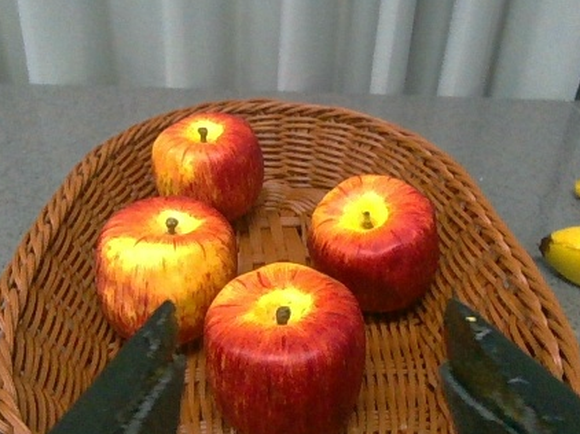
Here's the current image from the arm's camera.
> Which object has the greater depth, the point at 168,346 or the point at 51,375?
the point at 51,375
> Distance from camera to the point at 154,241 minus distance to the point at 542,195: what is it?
-20.8 centimeters
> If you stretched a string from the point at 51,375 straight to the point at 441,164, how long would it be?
24.8 centimeters
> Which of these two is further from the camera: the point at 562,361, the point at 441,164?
the point at 441,164
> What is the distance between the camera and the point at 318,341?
20.3 centimeters
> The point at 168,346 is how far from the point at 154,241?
16.7 centimeters
